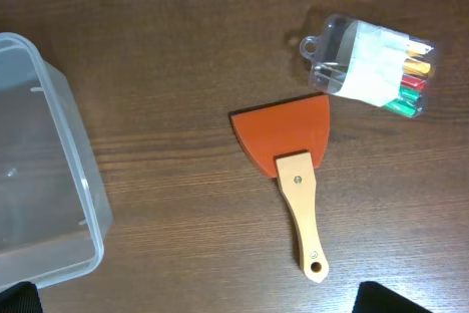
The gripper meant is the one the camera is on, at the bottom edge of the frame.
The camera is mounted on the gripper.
Left or right of the claw is the orange scraper at pixel column 283, row 129?
right
Is the container at pixel column 372, row 61 inside 50 cm of the manipulator's finger tips? Reply YES or NO.
YES
How far forward must the end effector still travel before its fingertips draw even with the orange scraper at pixel column 283, row 129? (Unit: cm)
about 24.7 cm
